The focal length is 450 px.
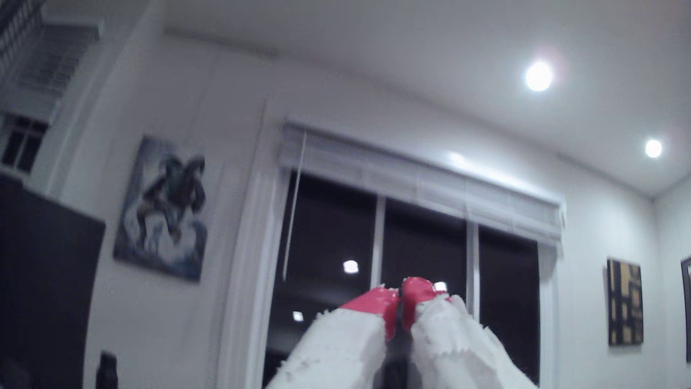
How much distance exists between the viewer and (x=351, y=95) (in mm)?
1802

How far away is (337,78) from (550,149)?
3.648ft

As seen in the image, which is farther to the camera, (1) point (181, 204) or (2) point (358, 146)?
(2) point (358, 146)

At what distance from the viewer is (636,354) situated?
6.096 ft

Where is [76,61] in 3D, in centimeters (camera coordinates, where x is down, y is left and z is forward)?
(-53.2, 107.1, 123.0)

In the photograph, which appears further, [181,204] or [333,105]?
[333,105]

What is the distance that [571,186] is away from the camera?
2.096 m

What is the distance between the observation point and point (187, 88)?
156.2 cm

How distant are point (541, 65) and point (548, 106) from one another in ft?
0.841

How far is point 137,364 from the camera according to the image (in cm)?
115.5

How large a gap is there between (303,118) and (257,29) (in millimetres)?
443

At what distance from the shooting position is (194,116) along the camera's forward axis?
153.2cm

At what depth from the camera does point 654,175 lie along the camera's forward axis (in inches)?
81.28

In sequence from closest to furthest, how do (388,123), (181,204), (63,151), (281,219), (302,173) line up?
(63,151) → (181,204) → (281,219) → (302,173) → (388,123)

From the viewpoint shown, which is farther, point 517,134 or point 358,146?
point 517,134

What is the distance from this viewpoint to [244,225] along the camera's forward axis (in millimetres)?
1455

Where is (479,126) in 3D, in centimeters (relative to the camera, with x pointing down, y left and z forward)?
(-35.8, -54.3, 199.5)

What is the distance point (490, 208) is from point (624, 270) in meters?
1.003

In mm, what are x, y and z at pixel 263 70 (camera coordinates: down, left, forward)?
(-544, 404, 1709)

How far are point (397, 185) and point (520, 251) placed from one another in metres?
0.655

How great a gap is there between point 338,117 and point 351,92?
5.71 inches

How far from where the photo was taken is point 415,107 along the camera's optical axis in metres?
1.899

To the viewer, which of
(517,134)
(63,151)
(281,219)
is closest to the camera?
(63,151)
